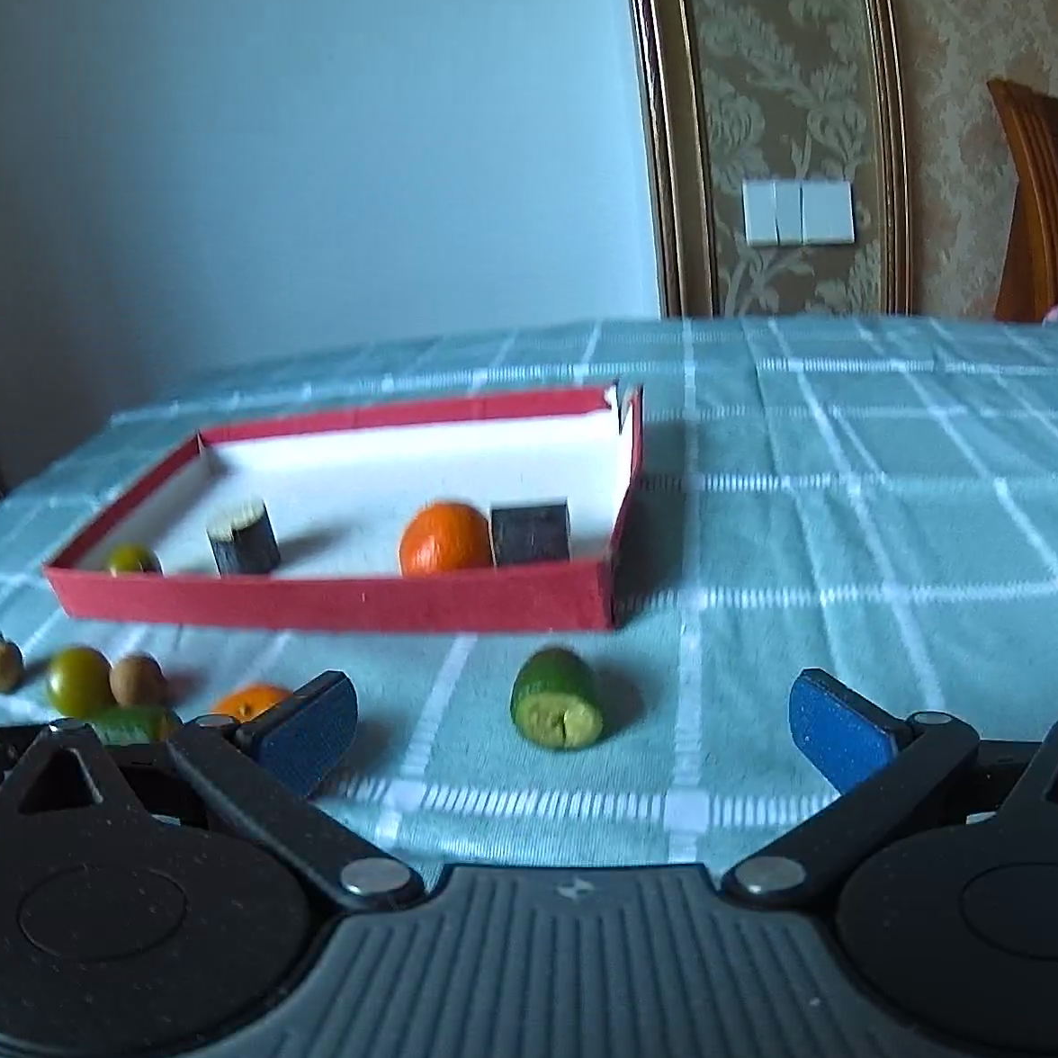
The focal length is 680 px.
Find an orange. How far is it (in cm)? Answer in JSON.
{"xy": [448, 536], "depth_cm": 27.9}
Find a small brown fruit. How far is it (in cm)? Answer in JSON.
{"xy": [138, 682], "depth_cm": 23.5}
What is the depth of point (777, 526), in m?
0.318
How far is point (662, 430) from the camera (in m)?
0.436
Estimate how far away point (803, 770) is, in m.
0.193
